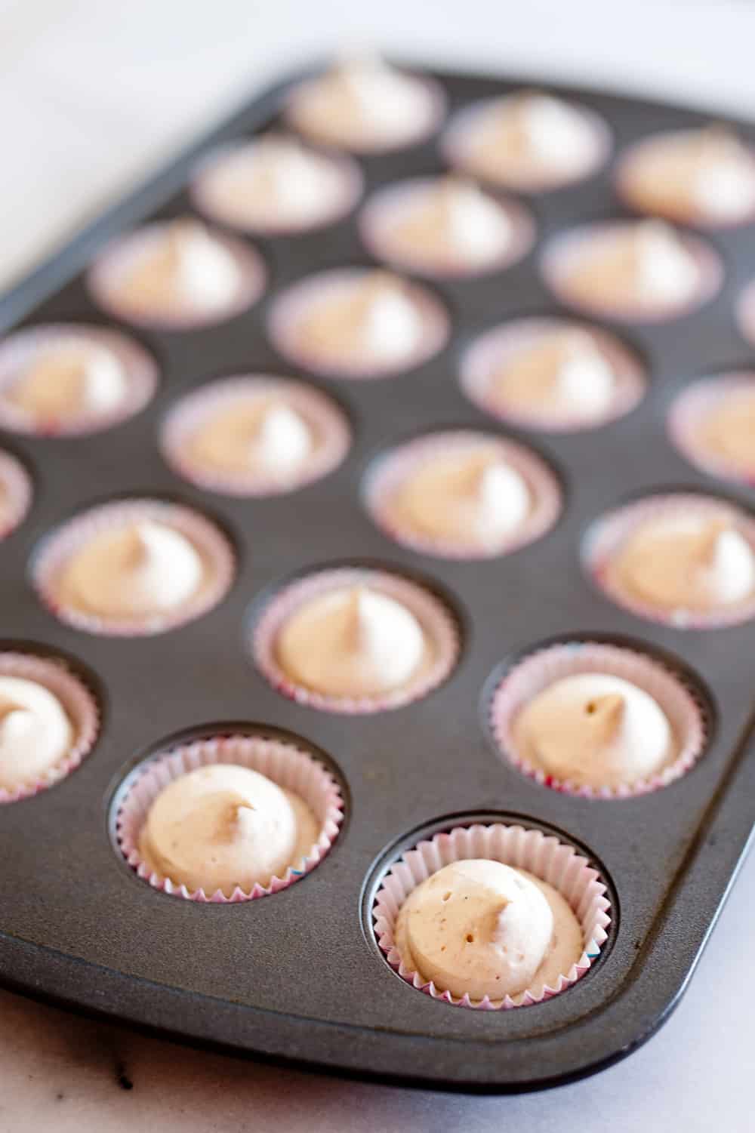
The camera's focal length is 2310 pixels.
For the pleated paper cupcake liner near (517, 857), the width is 4.5 cm.
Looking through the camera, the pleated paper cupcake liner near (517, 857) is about 45.4 cm away.
